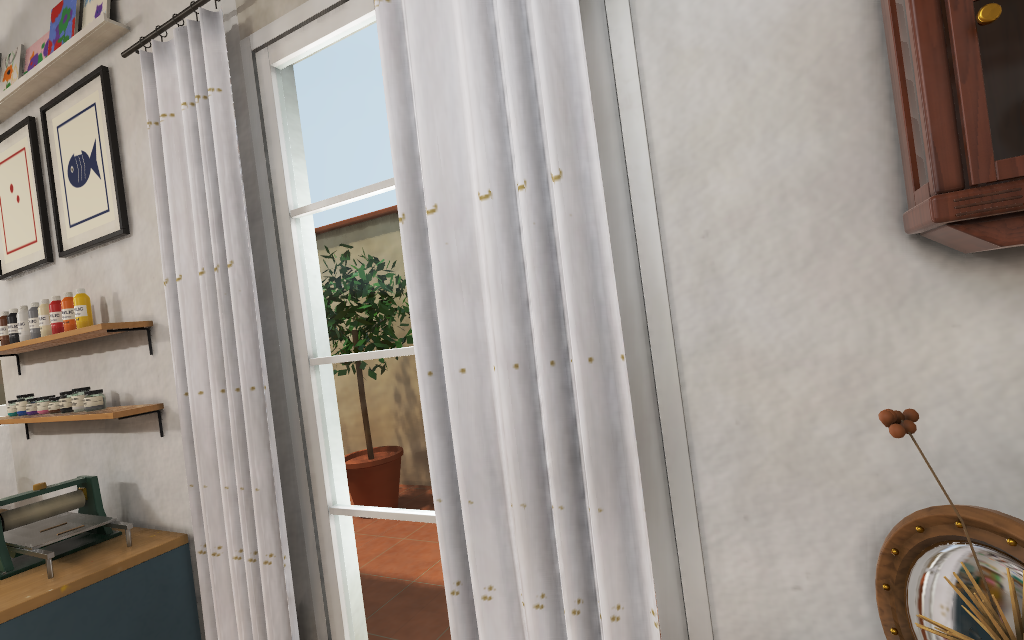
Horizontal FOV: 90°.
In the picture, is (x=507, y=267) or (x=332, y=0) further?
(x=332, y=0)

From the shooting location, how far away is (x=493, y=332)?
1130mm

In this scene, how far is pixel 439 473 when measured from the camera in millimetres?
1230

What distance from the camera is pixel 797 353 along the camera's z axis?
3.185 ft

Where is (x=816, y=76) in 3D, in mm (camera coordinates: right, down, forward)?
(552, -441, 931)

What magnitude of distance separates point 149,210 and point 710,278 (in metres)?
2.019

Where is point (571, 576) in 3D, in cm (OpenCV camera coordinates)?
(12.5, 53.9, 107.9)

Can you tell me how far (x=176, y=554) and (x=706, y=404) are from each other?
197.5 cm

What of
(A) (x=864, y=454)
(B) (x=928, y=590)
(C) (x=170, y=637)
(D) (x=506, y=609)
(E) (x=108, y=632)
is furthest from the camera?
(C) (x=170, y=637)

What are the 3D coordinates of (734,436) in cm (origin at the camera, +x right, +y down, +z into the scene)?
(44.7, 23.4, 103.1)

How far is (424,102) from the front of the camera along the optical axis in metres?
1.190

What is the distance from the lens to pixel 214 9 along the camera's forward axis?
1.699 m

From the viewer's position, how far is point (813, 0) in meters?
0.926

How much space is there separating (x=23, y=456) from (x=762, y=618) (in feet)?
11.011

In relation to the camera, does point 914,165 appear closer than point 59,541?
Yes

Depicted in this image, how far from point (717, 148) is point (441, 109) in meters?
0.619

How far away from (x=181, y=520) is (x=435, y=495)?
1362 millimetres

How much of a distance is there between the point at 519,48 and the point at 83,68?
2087mm

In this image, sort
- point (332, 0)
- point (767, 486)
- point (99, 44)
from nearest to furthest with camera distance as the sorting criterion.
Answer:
1. point (767, 486)
2. point (332, 0)
3. point (99, 44)

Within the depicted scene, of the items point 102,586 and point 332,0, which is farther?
point 102,586

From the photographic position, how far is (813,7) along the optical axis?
92.7 cm

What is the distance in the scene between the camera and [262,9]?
1.592 m

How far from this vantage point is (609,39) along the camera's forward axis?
110.6 cm
